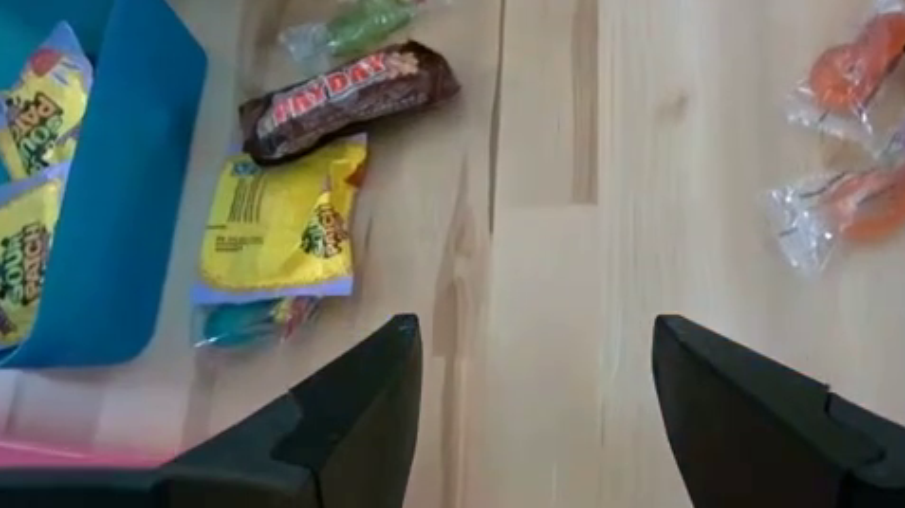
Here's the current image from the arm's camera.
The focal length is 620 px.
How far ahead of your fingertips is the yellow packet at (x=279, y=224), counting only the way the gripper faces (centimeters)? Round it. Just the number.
16
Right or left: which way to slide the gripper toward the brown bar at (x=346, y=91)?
left
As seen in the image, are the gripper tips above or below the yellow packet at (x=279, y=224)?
below
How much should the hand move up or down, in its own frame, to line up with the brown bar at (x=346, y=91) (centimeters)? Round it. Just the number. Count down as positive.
-2
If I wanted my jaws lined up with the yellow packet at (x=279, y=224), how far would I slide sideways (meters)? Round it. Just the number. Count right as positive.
-0.10
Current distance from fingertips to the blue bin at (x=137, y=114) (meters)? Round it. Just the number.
0.23
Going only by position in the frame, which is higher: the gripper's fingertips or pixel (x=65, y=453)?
the gripper's fingertips
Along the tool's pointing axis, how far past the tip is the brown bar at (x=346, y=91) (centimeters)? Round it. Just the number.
18
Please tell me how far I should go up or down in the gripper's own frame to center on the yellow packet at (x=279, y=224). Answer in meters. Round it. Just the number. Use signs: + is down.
0.03
